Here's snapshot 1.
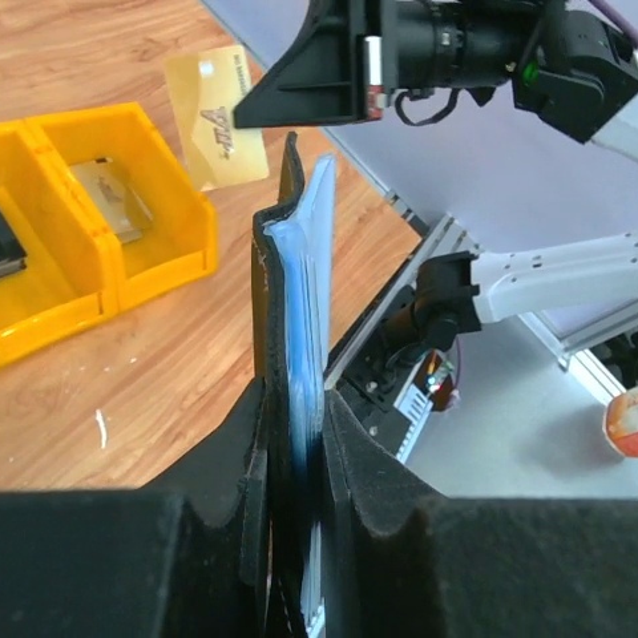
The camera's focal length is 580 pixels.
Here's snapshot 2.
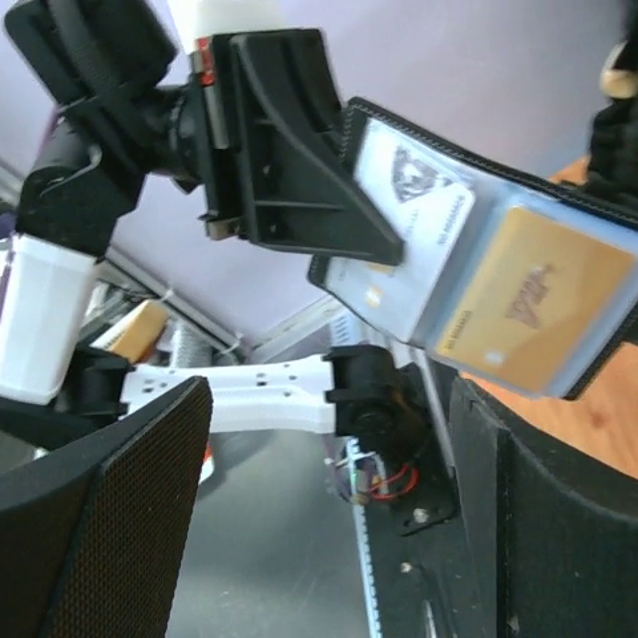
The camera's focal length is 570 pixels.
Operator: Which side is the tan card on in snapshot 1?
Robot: left
